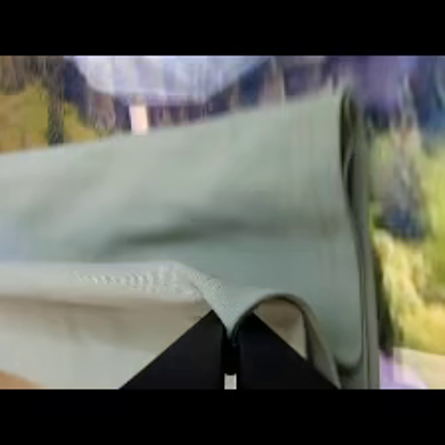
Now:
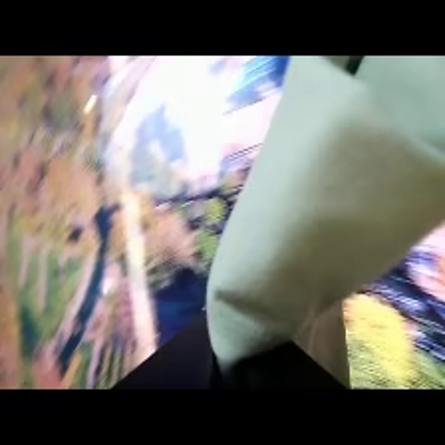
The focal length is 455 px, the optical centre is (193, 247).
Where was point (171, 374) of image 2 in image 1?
on the gripper
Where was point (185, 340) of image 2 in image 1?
on the gripper
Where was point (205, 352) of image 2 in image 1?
on the gripper
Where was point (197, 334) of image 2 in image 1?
on the gripper
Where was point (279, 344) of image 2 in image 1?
on the gripper
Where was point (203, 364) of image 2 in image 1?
on the gripper
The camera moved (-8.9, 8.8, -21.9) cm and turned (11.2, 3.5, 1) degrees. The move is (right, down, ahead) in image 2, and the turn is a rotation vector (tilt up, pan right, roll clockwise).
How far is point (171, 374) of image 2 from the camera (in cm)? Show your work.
In image 1: it moves with the camera, so can't triangulate
Depth by eye ~ 11.0 cm
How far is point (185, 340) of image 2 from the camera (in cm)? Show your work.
In image 1: it moves with the camera, so can't triangulate
Depth by eye ~ 13.0 cm
